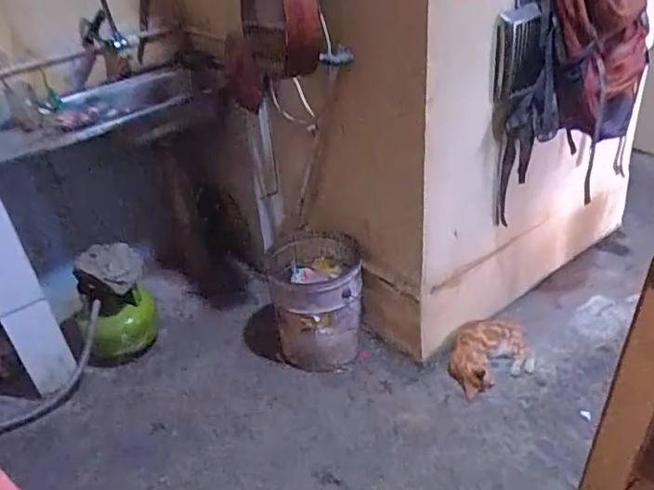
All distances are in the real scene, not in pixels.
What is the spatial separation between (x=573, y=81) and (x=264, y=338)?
114.3 centimetres

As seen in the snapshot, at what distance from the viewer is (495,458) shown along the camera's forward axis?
1.479 m

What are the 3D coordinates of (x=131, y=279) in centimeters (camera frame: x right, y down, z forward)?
(-55.2, 9.8, 162.5)

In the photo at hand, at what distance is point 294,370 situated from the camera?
5.756 feet

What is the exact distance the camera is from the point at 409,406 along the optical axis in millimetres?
1633

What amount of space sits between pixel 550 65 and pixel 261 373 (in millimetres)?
1227

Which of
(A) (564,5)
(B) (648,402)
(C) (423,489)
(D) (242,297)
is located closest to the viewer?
(B) (648,402)

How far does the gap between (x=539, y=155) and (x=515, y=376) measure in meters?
0.659

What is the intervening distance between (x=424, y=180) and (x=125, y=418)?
1.146 metres

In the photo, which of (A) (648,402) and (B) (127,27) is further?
(B) (127,27)

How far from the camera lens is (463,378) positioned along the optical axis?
1646 mm

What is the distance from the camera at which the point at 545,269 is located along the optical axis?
2.139m

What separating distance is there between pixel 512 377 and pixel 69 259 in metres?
1.352

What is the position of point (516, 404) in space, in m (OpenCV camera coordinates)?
(0.534, 0.450, 1.625)

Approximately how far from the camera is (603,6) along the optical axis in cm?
149.8

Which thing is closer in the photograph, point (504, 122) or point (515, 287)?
point (504, 122)

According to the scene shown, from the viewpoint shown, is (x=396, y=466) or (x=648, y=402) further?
(x=396, y=466)

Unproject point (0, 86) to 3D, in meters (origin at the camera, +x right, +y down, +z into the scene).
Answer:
(-0.874, -0.424, 1.539)

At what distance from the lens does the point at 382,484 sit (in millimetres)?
1448

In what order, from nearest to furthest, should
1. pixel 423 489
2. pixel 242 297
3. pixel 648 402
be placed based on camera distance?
pixel 648 402 → pixel 423 489 → pixel 242 297

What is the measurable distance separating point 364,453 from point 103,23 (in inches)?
58.18

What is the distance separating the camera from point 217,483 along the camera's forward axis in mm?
1509

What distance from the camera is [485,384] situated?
1.628 metres
